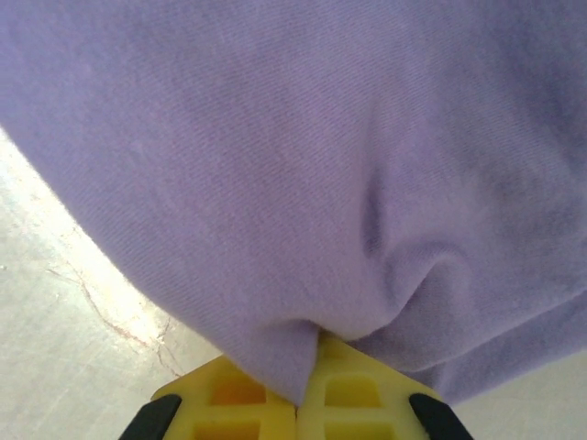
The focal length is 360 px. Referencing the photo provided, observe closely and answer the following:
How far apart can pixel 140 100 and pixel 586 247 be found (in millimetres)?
116

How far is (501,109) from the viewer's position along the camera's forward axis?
0.095 meters

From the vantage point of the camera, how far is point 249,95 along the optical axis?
0.069m

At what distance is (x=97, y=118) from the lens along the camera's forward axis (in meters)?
0.063

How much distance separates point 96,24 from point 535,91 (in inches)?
4.12

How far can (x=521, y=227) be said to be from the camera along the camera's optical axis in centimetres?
9.9

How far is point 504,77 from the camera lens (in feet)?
0.310

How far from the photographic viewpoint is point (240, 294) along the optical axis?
65 mm

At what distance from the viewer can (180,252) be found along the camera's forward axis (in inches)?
2.51

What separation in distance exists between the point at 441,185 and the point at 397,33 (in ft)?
0.127

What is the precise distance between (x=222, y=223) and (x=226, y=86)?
0.085 feet

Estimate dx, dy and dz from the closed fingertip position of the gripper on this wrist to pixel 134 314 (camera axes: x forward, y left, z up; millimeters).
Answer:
(2, 43, 10)

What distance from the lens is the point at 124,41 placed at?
0.064 metres

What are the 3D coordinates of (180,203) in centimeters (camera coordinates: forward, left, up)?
(6.4, 1.9, 0.3)

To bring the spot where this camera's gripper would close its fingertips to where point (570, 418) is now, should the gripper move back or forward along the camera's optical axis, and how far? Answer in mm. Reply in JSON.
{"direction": "forward", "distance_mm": 19}

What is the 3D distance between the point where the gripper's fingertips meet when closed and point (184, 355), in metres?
0.031

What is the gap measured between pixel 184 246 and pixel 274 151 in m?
0.025

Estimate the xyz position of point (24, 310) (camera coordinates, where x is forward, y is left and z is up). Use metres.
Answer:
(0.093, 0.069, -0.023)

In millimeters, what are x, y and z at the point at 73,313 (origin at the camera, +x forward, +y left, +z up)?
(94, 57, -24)

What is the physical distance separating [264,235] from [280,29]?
4.2cm

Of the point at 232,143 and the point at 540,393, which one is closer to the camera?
the point at 232,143

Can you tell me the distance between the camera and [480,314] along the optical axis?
9.8 cm

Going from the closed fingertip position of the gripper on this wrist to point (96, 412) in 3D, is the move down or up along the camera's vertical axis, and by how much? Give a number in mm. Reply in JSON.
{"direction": "down", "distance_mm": 19}

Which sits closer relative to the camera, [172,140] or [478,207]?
[172,140]

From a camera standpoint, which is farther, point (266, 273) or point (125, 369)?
point (125, 369)
